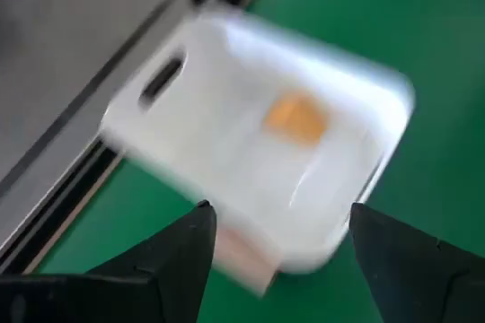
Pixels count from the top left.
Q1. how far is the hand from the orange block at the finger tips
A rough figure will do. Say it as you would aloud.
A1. Six inches

